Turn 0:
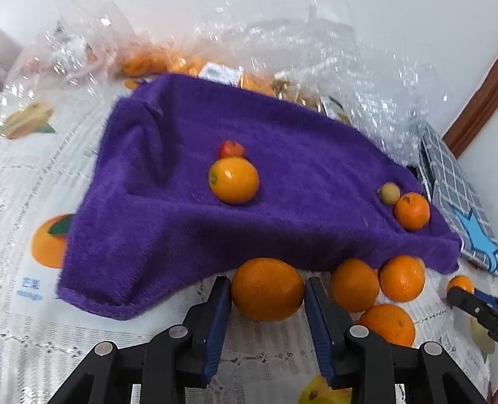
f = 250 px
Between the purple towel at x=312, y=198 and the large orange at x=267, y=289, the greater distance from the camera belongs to the purple towel.
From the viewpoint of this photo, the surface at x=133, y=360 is 6.5 centimetres away.
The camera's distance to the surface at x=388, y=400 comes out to 4.1 centimetres.
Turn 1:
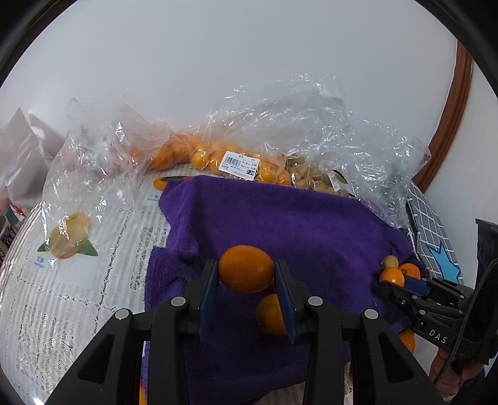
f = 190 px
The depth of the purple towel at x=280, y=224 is 23.7 centimetres.
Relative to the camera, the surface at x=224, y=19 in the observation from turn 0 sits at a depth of 32.6 centimetres.
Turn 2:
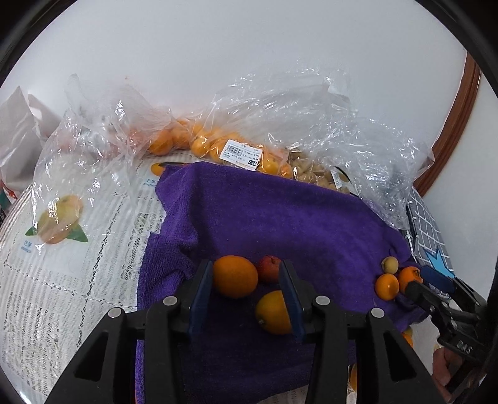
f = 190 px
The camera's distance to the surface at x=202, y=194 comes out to 18.8 centimetres.
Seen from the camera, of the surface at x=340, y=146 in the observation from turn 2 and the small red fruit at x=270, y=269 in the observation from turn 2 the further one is the surface at x=340, y=146 in the observation from turn 2.
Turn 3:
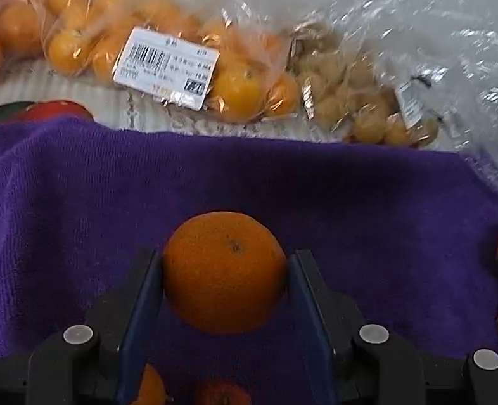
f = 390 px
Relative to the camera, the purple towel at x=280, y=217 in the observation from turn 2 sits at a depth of 22.6 centimetres.
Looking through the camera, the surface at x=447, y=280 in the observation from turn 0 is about 21.6 centimetres away.
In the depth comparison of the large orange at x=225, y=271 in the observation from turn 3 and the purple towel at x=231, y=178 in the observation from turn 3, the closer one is the large orange.
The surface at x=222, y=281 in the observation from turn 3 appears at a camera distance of 10.9 centimetres.
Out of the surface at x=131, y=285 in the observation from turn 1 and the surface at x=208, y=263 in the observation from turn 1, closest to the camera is the surface at x=208, y=263 in the observation from turn 1.
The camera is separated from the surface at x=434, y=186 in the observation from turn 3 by 23.6 centimetres.
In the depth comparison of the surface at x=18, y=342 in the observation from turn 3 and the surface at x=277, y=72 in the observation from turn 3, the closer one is the surface at x=18, y=342 in the observation from turn 3.
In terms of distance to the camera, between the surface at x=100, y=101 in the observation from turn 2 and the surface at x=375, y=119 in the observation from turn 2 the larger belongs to the surface at x=375, y=119 in the observation from turn 2.
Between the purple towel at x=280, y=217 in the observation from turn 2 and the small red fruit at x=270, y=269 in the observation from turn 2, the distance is 9.0 centimetres.
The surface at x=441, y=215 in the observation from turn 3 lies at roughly 24.3 centimetres from the camera.
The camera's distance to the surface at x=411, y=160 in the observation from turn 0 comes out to 31.3 centimetres.
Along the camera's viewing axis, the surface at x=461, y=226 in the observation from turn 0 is 29.8 centimetres out.
